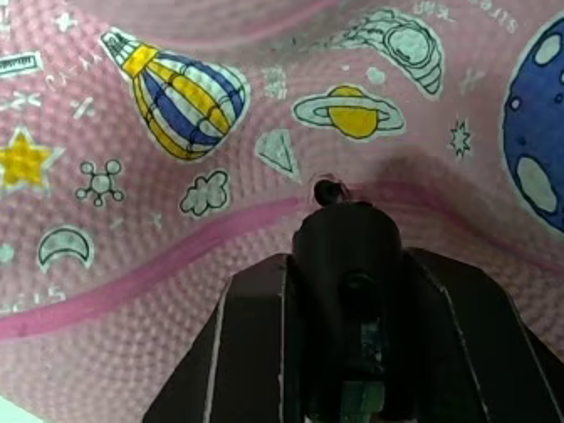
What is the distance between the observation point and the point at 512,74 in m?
0.078

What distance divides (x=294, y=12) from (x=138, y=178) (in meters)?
0.041

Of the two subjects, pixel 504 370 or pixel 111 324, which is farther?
pixel 111 324

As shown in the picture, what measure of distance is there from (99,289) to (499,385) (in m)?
0.060

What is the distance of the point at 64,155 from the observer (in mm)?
92

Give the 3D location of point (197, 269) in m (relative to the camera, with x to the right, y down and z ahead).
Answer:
(-0.014, 0.009, 0.105)

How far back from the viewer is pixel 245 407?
2.55 inches

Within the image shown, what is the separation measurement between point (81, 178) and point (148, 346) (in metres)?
0.028

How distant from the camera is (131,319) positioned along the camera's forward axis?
10.2 centimetres

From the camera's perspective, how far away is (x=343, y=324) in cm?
8.5

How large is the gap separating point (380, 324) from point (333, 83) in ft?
0.120

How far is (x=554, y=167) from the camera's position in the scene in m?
0.078

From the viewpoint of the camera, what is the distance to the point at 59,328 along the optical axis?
3.92 inches

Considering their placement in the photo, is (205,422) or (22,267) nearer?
(205,422)

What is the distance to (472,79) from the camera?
84 mm

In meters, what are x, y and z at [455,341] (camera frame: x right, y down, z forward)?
(0.019, 0.014, 0.072)

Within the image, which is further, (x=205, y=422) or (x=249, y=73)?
(x=249, y=73)
